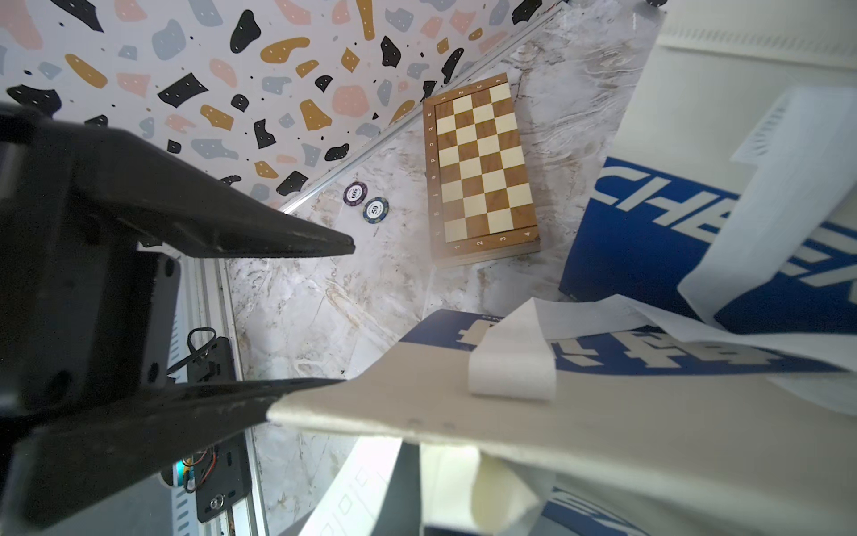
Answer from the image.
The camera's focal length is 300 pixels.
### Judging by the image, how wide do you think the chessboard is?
~117 millimeters

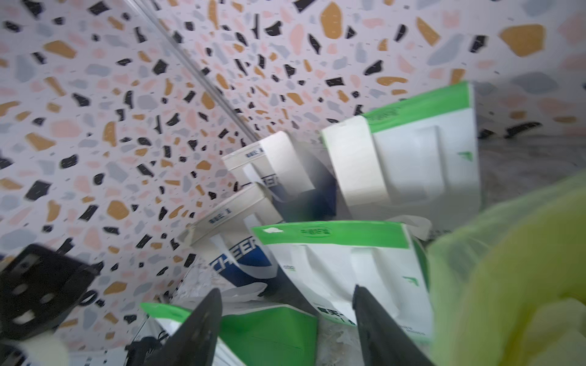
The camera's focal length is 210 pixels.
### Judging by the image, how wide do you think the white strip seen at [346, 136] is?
~69 millimeters

